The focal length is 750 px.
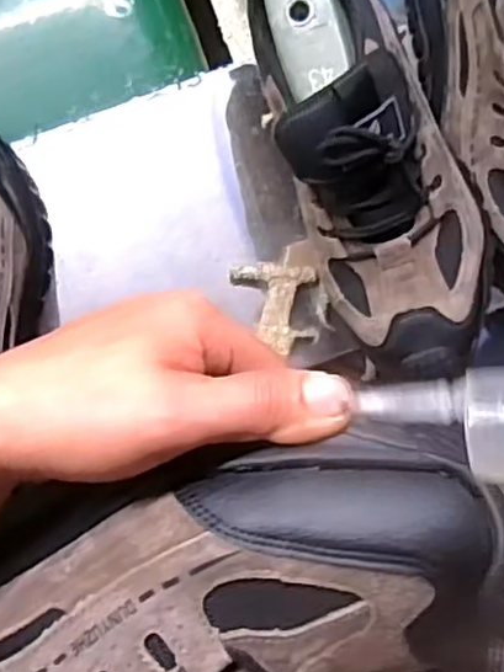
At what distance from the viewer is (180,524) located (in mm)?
248

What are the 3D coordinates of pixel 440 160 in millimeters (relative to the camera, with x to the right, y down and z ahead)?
(116, -109, 465)

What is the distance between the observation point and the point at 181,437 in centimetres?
23.3

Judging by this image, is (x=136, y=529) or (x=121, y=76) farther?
(x=121, y=76)

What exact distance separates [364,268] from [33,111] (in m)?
0.277

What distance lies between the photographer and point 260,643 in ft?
0.809

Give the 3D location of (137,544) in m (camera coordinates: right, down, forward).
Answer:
(-0.039, 0.069, 0.251)

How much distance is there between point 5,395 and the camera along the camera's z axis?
0.776ft

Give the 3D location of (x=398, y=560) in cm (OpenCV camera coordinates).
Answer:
(4.3, 6.7, 23.3)

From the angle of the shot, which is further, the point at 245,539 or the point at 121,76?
the point at 121,76

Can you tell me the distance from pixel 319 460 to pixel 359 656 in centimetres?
6.3

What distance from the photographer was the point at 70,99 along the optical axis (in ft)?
1.816

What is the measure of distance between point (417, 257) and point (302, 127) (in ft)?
0.392

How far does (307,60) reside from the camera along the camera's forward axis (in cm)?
41.1

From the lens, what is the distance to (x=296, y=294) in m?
0.588

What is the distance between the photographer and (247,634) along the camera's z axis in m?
0.246

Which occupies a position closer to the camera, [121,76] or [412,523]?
[412,523]

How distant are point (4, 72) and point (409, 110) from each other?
307 mm

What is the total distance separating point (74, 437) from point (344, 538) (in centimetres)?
8.8

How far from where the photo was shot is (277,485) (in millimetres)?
247

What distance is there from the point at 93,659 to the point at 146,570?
34 millimetres
